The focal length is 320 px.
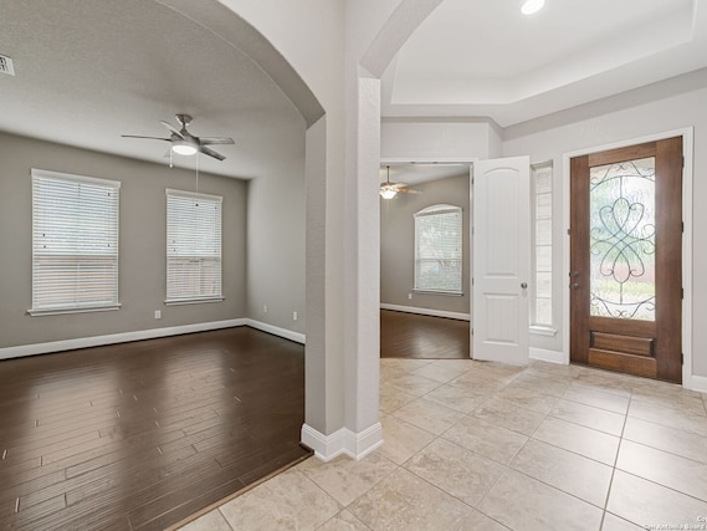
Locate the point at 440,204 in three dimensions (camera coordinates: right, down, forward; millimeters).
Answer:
(1938, -1356, 7099)

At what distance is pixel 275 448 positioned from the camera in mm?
2088

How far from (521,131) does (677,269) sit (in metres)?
2.23

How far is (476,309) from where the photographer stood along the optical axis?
3.88 metres

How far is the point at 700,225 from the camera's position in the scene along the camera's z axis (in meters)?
2.95

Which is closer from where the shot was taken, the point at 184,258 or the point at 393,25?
the point at 393,25

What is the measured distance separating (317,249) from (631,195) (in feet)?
11.4

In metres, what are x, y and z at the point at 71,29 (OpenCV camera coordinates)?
(-1.97, -1.65, 2.21)

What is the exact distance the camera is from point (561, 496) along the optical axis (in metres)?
1.62

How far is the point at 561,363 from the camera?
12.1 ft

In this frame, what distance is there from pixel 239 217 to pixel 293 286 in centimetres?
214

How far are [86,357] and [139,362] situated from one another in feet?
2.78

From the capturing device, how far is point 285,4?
5.63ft

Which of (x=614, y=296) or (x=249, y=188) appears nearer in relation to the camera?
(x=614, y=296)

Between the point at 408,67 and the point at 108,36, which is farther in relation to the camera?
the point at 408,67

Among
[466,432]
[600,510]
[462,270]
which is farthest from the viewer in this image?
[462,270]

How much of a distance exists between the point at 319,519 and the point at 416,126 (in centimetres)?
386

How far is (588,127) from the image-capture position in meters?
3.56

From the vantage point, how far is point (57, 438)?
2226 millimetres

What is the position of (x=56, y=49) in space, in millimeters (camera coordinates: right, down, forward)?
(-2254, -1639, 2395)

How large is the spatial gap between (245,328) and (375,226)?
469 cm

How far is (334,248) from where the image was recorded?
1985mm

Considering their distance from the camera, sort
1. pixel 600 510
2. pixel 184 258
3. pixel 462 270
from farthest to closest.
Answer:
pixel 462 270 > pixel 184 258 > pixel 600 510
